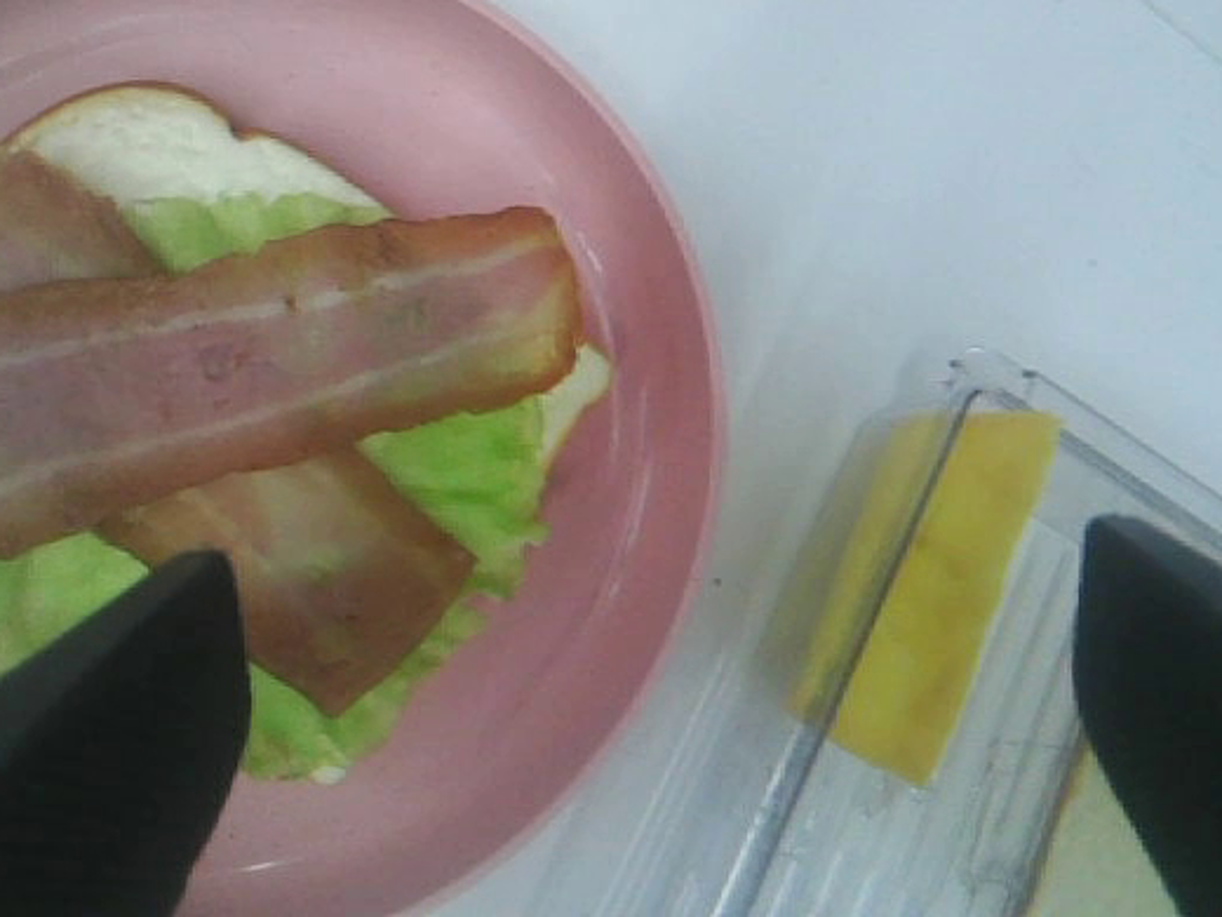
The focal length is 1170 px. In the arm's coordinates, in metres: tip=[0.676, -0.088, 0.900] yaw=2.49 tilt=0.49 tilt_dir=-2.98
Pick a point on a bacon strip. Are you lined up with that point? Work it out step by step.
Bacon strip: pixel (59, 405)
Where the gripper would land: (409, 445)
Error right in the picture ≈ -0.065 m
Error up in the picture ≈ 0.011 m
Picture right, in the arm's axes = (cos(yaw), sin(yaw)) = (cos(2.49), sin(2.49)) = (-0.795, 0.606)
Picture up, in the arm's axes = (-sin(yaw), cos(yaw)) = (-0.606, -0.795)
Move = error right · picture right + error up · picture up = -0.065 · (-0.795, 0.606) + 0.011 · (-0.606, -0.795) = (0.045, -0.048) m
Goal = tip + move = (0.676, -0.088) + (0.045, -0.048) = (0.721, -0.136) m
Distance to move = √(0.045² + (-0.048)²) = 0.066 m
Lined up (within 0.02 m)? 0.066 ≥ 0.02, so no
